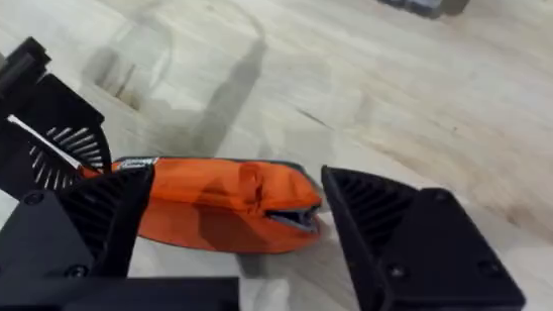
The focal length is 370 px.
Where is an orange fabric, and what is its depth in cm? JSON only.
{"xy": [213, 196], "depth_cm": 27.5}
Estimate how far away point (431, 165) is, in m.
0.327
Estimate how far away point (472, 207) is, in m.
0.312
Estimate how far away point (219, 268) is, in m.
0.361
